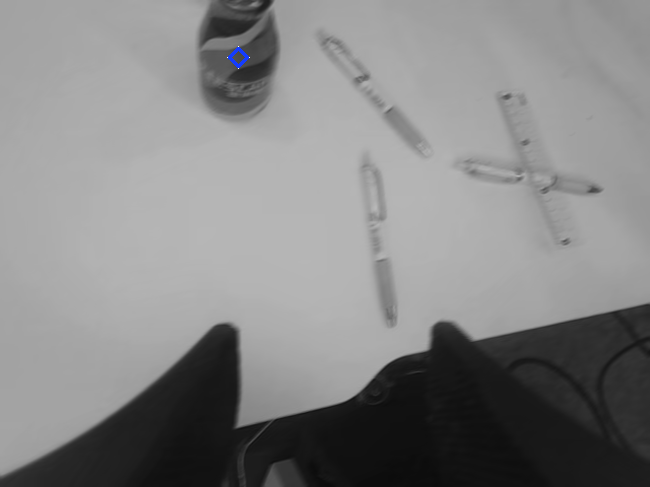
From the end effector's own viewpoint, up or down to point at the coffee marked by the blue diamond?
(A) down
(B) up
(B) up

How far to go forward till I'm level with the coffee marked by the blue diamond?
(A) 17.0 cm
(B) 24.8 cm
(B) 24.8 cm

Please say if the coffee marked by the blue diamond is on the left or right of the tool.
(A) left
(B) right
(A) left

